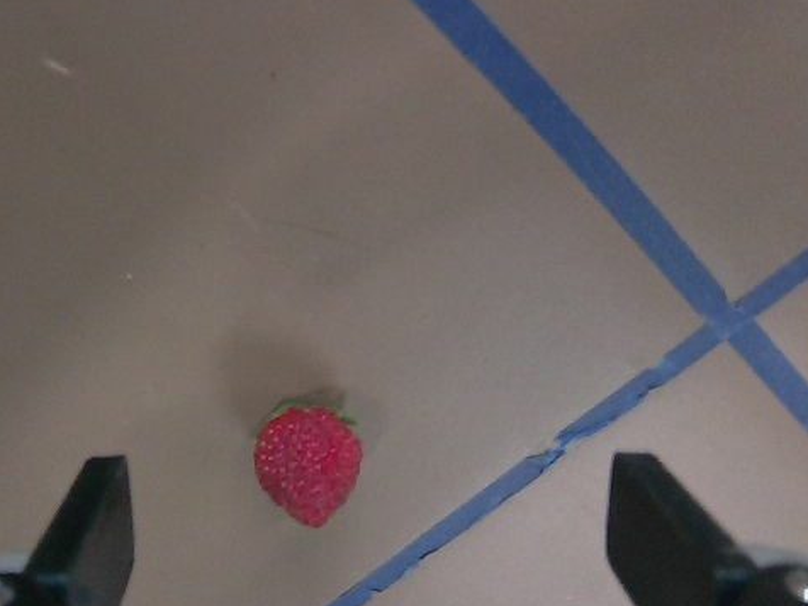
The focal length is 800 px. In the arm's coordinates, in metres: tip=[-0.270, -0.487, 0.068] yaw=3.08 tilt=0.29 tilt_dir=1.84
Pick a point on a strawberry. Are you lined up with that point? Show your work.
Strawberry: pixel (308, 454)
Going straight down, the gripper lands at: (328, 304)
Error right in the image ≈ -0.009 m
Error up in the image ≈ -0.035 m
Image right, in the arm's axes = (cos(yaw), sin(yaw)) = (cos(3.08), sin(3.08)) = (-0.998, 0.062)
Image up, in the arm's axes = (-sin(yaw), cos(yaw)) = (-0.062, -0.998)
Move = error right * image right + error up * image up = -0.009 * (-0.998, 0.062) + (-0.035) * (-0.062, -0.998) = (0.011, 0.034) m
Goal = tip + move = (-0.270, -0.487) + (0.011, 0.034) = (-0.259, -0.453) m
Length of the move = sqrt(0.011^2 + 0.034^2) = 0.036 m
Lined up (within 0.02 m)? 0.036 >= 0.02, so no
